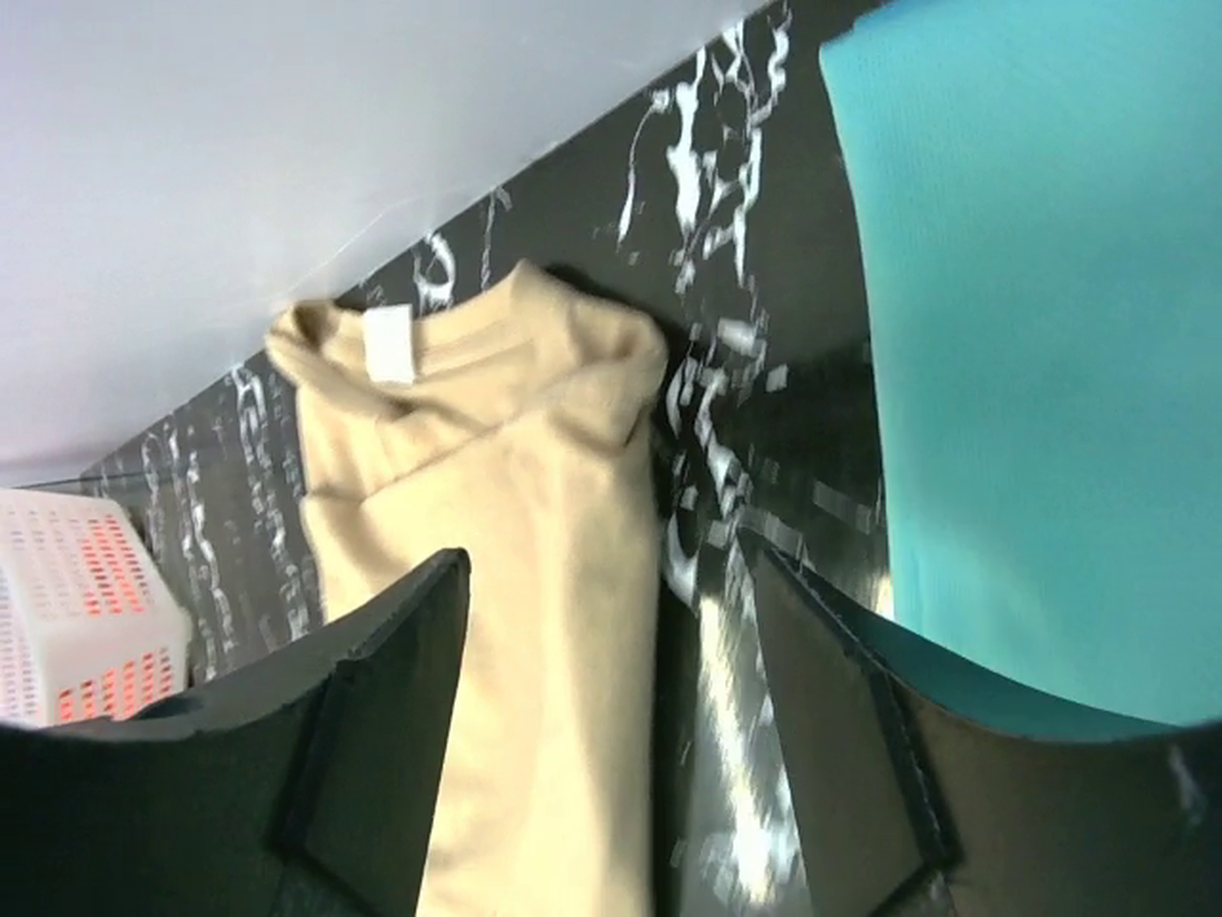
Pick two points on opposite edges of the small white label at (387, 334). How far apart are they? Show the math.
Real size ~ 3.2 cm
Endpoints: (386, 305), (391, 383)
Size in the image = sqrt((391 - 386)**2 + (383 - 305)**2) = 78 px
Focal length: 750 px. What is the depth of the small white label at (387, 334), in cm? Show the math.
Distance from the camera = focal length * real size / size in the image = 750 * 3.2 / 78 = 30.8 cm
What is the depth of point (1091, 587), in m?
0.130
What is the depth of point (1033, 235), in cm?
12.8
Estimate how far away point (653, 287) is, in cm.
22.0
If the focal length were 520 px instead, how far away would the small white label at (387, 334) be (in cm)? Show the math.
Distance from the camera = focal length * real size / size in the image = 520 * 3.2 / 78 = 21.3 cm
